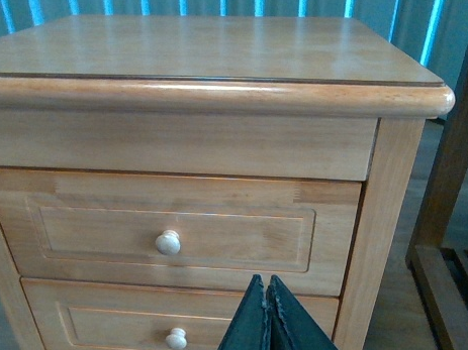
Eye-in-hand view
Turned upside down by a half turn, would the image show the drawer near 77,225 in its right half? yes
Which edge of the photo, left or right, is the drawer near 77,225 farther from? right
